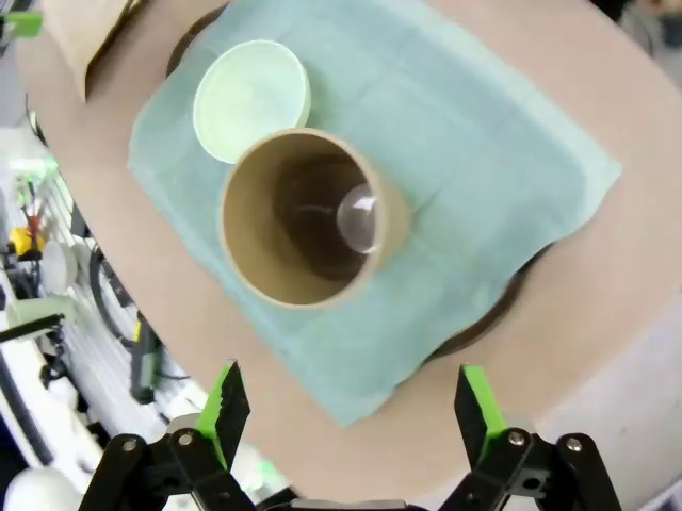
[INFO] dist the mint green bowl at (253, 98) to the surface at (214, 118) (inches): 1.6
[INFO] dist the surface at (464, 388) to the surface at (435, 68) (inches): 10.6
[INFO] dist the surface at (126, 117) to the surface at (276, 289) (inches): 15.4
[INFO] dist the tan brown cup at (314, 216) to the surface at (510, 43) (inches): 9.0
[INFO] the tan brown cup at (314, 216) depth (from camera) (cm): 29.8
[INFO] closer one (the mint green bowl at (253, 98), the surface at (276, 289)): surface at (276, 289)
